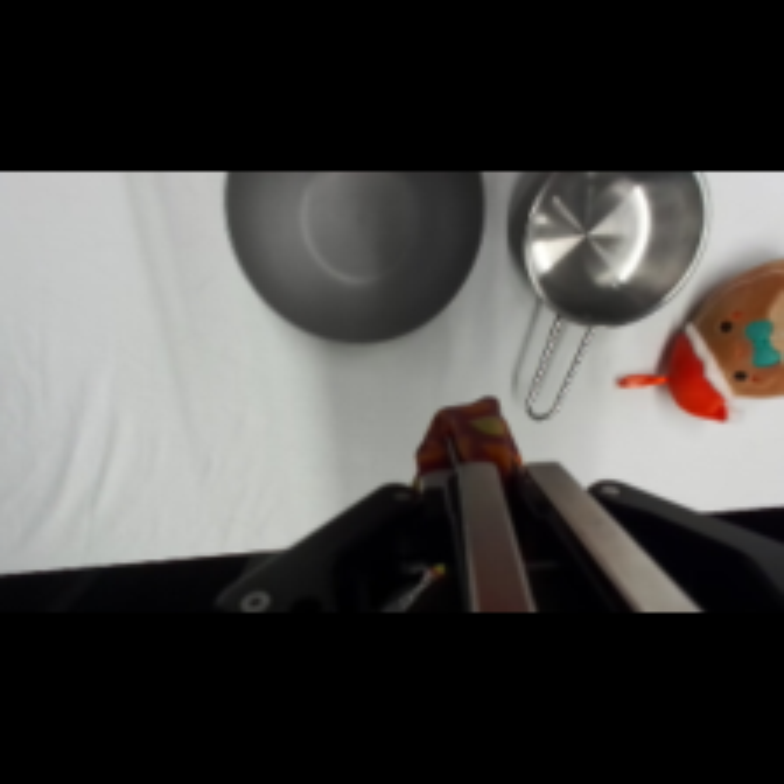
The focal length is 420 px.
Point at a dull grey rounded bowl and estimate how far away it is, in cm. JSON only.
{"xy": [351, 257], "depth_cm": 34.9}
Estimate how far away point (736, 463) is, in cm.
42.6
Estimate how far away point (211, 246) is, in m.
0.35
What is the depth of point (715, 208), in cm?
34.6
